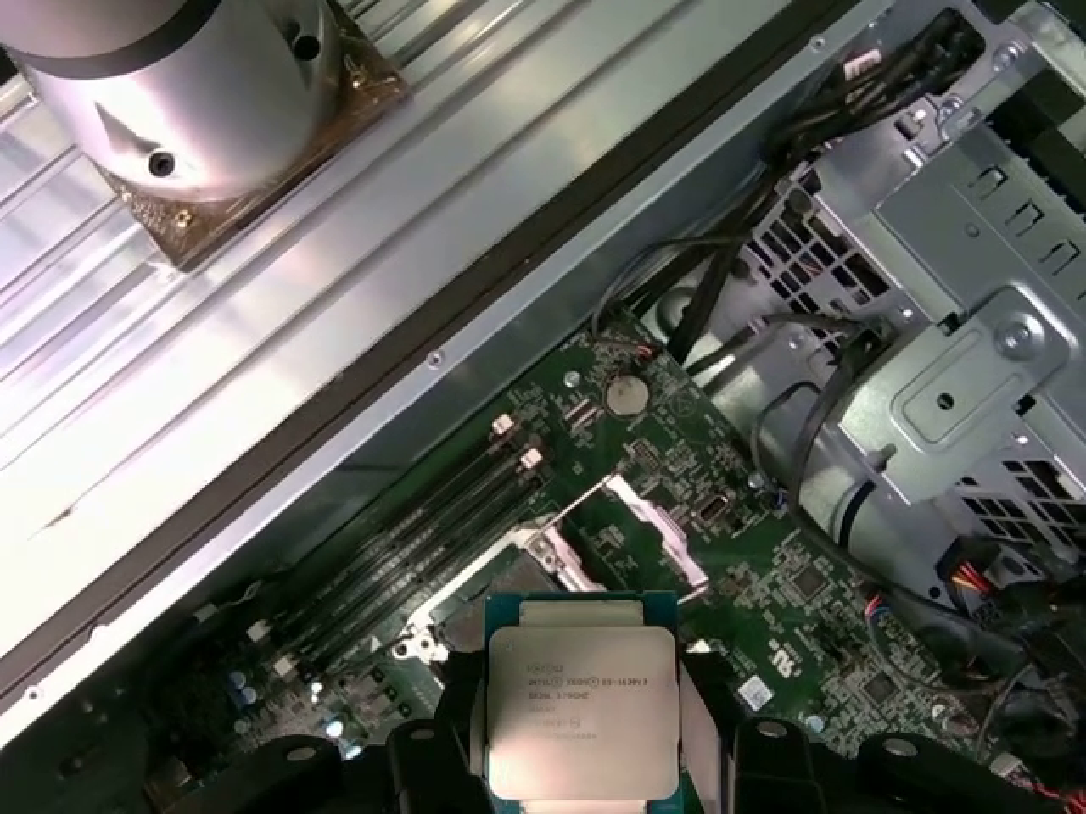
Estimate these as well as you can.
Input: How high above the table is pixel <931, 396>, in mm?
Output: 96 mm
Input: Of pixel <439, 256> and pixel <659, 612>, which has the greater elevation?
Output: pixel <659, 612>
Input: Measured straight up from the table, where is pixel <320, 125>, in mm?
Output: 15 mm
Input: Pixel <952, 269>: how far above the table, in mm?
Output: 96 mm
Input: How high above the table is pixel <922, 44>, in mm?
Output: 130 mm
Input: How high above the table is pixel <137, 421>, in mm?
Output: 0 mm
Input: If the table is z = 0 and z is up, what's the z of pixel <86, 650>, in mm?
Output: 167 mm
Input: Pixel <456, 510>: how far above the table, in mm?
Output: 19 mm
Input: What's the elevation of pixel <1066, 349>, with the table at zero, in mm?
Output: 94 mm
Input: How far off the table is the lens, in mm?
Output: 342 mm
